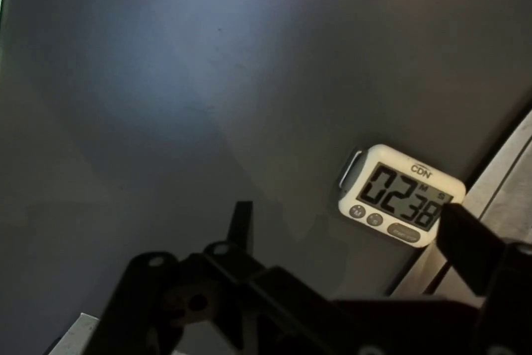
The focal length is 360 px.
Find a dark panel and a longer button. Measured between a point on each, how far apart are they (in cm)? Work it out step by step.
Dark panel: pixel (180, 122), depth: about 29.3 cm
Longer button: pixel (404, 232), depth: about 27.9 cm
Difference across the image: about 19.5 cm
Depth difference = 29.3 - 27.9 = 1.4 cm
Total distance = sqrt(difference across the image^2 + depth difference^2) = sqrt(19.5^2 + 1.4^2) = 19.6 cm
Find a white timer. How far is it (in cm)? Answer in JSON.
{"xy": [400, 195], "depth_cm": 27.0}
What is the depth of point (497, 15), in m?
0.25
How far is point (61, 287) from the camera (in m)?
0.36
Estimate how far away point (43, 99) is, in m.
0.30
